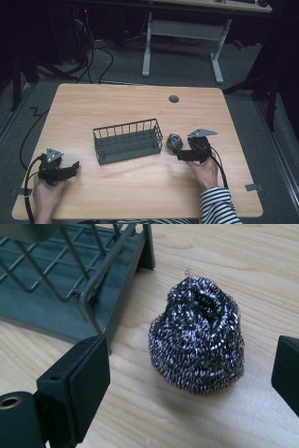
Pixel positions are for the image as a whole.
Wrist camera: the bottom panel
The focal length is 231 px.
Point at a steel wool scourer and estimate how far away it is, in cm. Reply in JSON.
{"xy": [197, 334], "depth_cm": 12.6}
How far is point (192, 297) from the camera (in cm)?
13.7
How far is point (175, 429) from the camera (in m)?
0.144
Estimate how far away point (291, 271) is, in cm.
20.5
